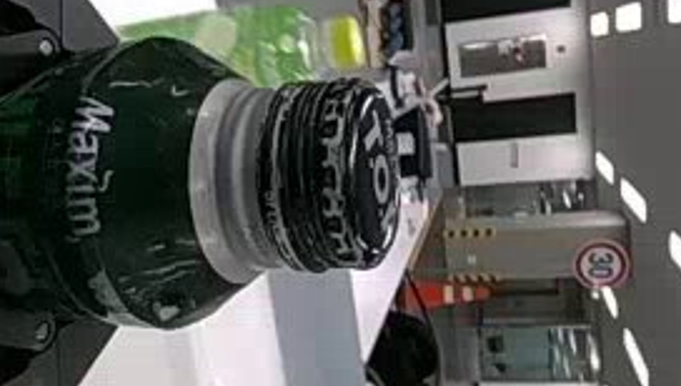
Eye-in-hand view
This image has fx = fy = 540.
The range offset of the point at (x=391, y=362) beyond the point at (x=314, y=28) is 1.51 meters.
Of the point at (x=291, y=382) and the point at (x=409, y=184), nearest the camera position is the point at (x=291, y=382).
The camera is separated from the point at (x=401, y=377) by 1.84 meters.
